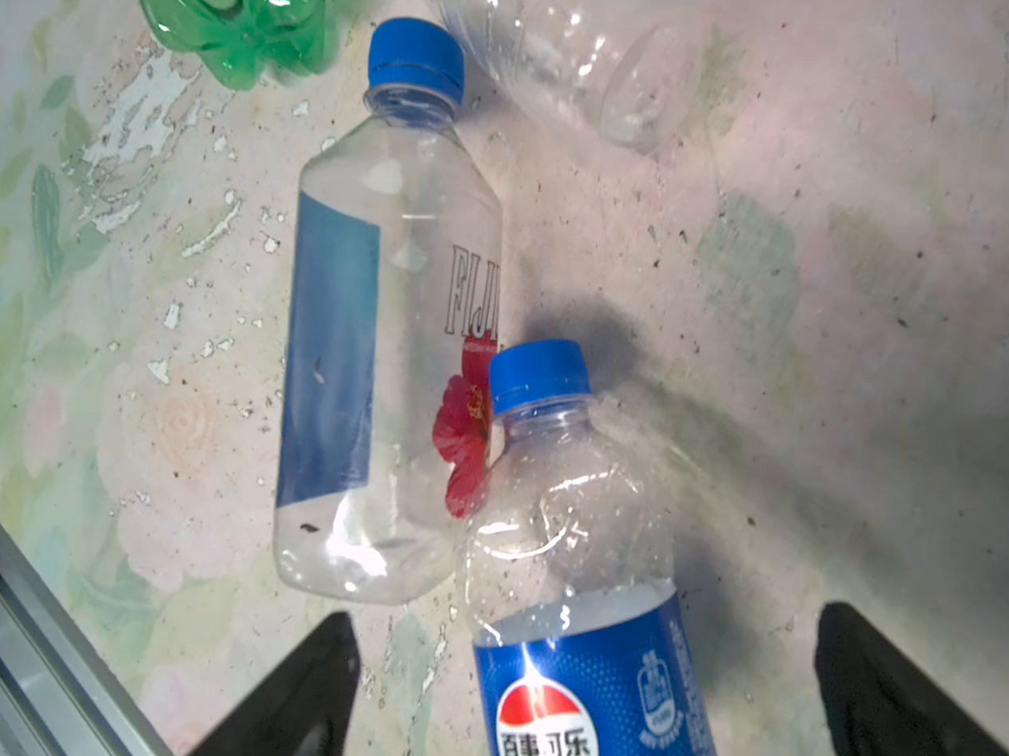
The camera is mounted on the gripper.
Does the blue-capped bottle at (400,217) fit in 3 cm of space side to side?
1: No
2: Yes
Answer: 1
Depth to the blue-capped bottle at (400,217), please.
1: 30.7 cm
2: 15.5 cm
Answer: 2
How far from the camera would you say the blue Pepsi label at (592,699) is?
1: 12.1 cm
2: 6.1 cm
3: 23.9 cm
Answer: 1
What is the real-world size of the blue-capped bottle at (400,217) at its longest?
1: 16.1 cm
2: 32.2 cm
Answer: 1
